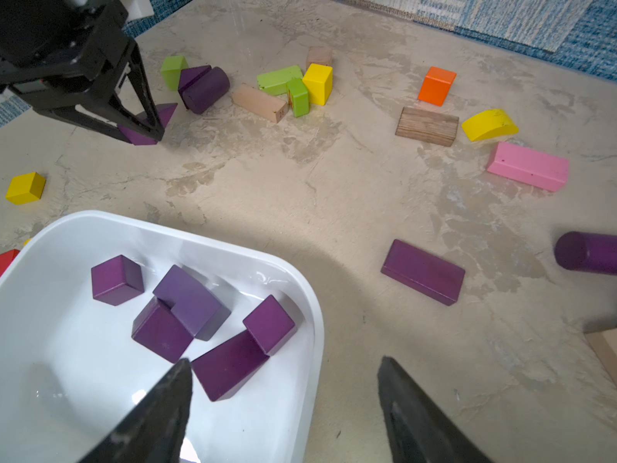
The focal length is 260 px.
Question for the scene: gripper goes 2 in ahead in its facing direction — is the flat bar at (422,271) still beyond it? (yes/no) Yes.
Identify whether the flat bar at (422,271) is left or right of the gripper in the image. Right.
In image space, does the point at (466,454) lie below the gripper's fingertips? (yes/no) Yes.
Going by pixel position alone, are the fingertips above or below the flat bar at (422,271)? Below.
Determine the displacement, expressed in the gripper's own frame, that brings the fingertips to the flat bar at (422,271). Right: 4.5 in; down: 1.5 in; forward: 4.7 in.
